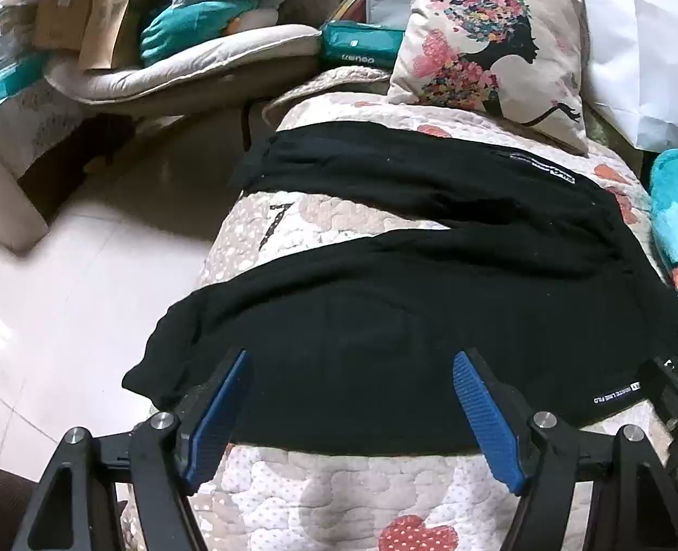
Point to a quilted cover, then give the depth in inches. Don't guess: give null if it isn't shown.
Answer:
(334, 489), 6.3 in
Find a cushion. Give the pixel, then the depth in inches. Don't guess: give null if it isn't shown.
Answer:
(491, 45), 15.8 in
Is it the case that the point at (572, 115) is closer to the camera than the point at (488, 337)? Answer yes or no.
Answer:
no
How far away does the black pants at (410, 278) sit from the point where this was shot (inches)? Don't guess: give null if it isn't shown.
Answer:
10.1 in
